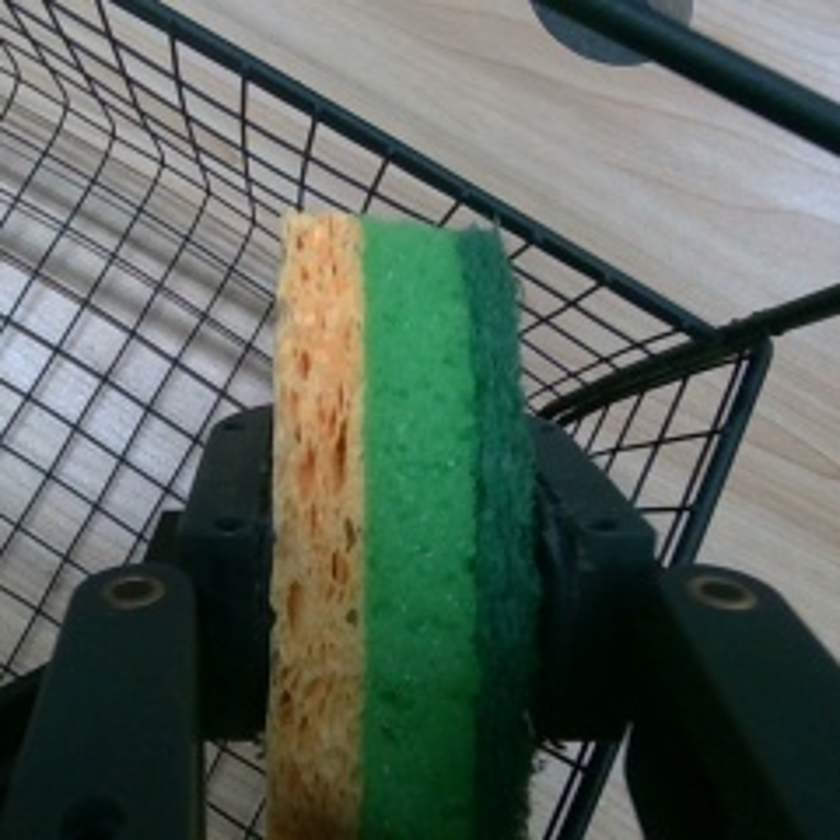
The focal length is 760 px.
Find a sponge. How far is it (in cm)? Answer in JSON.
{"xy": [404, 467], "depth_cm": 7.7}
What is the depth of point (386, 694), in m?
0.07
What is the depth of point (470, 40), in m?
0.20
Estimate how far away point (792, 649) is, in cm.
6.4
